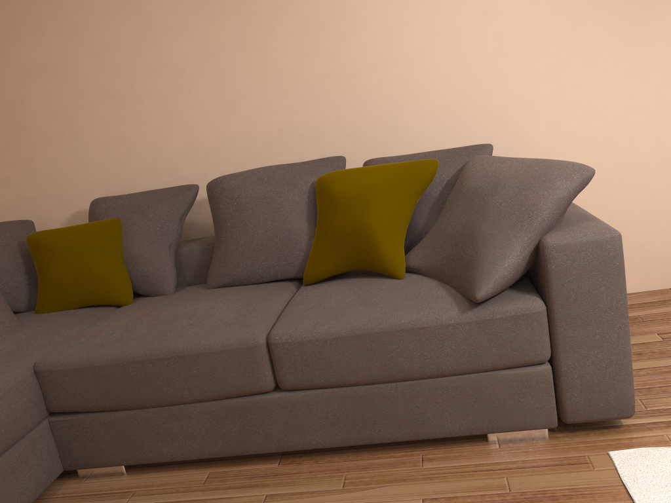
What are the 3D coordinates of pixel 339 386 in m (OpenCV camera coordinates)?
(0.01, 0.51, 2.20)

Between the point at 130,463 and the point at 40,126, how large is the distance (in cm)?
230

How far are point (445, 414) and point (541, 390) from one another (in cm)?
35

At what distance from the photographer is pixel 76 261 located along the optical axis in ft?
9.96

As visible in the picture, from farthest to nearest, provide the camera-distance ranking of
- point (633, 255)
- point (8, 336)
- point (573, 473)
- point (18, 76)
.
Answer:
point (18, 76), point (633, 255), point (8, 336), point (573, 473)

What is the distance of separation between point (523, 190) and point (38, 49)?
3.04m

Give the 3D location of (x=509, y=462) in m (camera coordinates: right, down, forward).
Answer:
(0.62, 0.75, 2.06)

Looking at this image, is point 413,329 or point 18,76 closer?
point 413,329

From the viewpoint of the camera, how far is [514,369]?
2091mm

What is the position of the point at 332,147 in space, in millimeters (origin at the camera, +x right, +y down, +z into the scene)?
(-17, -612, 3426)

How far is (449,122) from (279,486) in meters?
2.15

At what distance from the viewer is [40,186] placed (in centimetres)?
375

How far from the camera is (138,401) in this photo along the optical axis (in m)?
2.32

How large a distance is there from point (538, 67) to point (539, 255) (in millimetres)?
1561

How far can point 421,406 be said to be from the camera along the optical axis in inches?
85.3

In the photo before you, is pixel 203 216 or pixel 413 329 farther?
pixel 203 216

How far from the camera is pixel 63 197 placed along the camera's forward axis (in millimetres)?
3740

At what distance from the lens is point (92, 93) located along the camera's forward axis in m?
3.55

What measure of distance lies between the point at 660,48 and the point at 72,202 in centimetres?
356

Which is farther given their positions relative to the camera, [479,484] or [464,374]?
[464,374]

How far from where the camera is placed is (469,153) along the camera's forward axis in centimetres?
266

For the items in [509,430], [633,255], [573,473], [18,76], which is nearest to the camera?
[573,473]

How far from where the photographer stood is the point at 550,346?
209 cm
